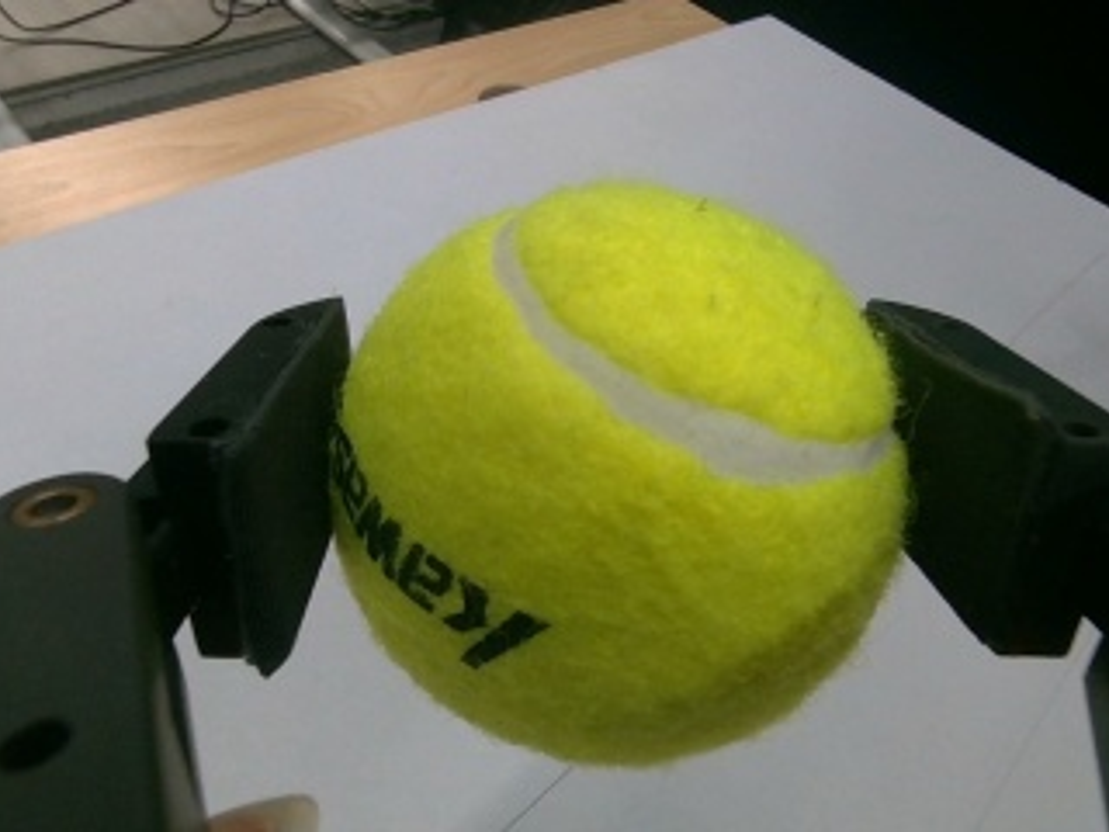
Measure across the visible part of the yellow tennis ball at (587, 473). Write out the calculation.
True size ≈ 6.2 cm
Endpoints: (341, 473), (902, 473)
Size in the image = 902 - 341 = 561 px
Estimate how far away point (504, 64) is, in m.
0.521
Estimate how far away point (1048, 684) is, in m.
0.256
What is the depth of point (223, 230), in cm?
33.5
